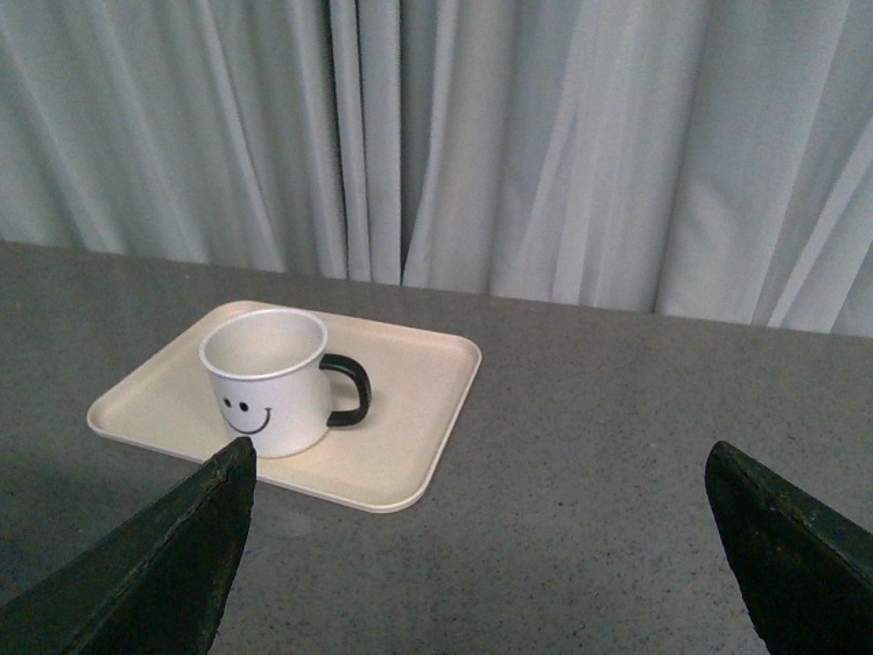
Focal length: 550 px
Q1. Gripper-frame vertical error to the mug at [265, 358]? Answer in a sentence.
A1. The gripper should go 0.175 metres down.

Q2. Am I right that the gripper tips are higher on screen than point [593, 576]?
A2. Yes.

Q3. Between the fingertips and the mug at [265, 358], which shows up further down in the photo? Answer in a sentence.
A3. In the photo, the fingertips appear further down.

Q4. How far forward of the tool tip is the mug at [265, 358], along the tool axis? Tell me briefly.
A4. About 0.307 metres.

